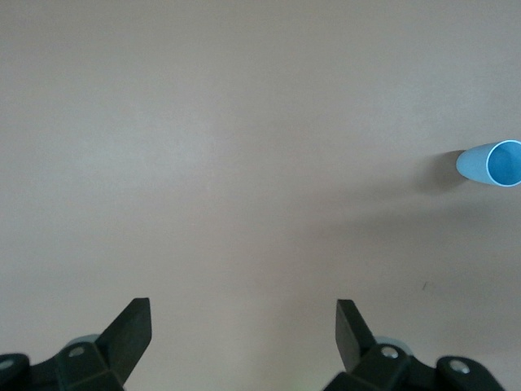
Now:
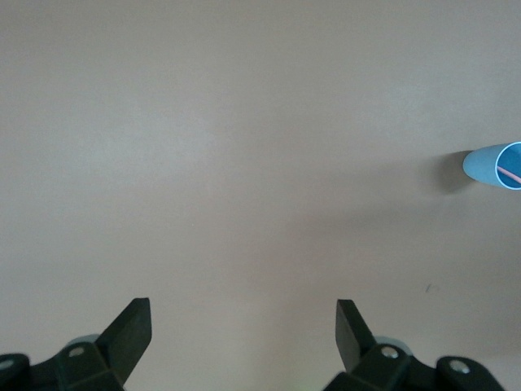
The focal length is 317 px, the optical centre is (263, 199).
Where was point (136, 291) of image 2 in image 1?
[136, 291]
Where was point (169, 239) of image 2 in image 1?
[170, 239]
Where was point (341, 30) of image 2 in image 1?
[335, 35]
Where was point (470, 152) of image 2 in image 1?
[462, 152]
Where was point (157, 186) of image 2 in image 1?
[158, 186]
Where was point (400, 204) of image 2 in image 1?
[396, 203]
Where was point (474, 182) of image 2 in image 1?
[467, 180]
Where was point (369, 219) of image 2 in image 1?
[365, 218]
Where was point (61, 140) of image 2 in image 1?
[65, 143]
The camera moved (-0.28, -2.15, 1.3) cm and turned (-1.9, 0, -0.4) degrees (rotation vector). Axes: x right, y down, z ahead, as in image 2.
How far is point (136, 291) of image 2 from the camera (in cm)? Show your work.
Match in image 1: (136, 291)
Lens distortion: small
Corrected for the turn = (136, 291) rotated by (1.9, 0, 0.4) degrees = (137, 279)
Disparity in y = 279 - 291 = -12 px
Pixels from centre = 279 - 199 = 80 px
Depth = (focal length * move down - pixels from centre * move ahead) / disparity = (317 * (-2.15) - 80 * 1.3) / (-12) = (-681.55 - 104) / (-12) = -785.55 / (-12) = 65.5 cm
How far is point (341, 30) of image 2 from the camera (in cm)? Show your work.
Match in image 1: (335, 35)
Lens distortion: small
Corrected for the turn = (335, 35) rotated by (1.9, 0, 0.4) degrees = (337, 22)
Disparity in y = 22 - 30 = -8 px, too small to triangulate
Depth: about 57.9 cm
